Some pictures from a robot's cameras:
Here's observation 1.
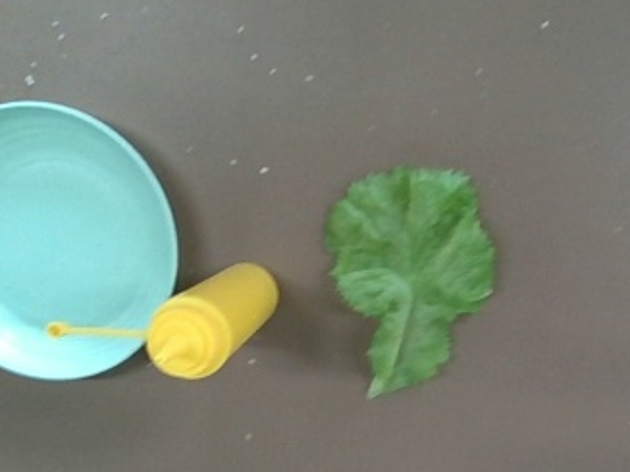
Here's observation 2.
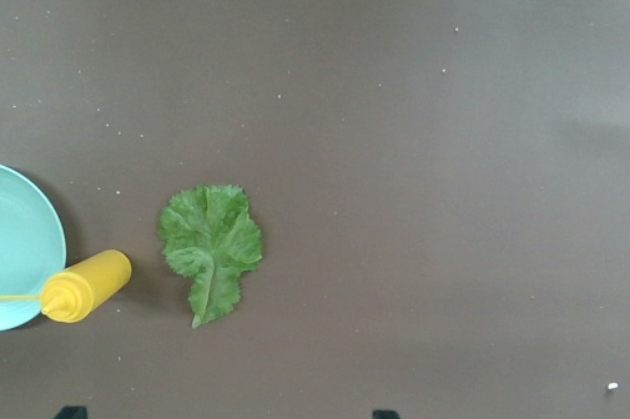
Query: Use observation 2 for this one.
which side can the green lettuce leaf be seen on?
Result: Left.
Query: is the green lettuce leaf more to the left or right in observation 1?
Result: Right.
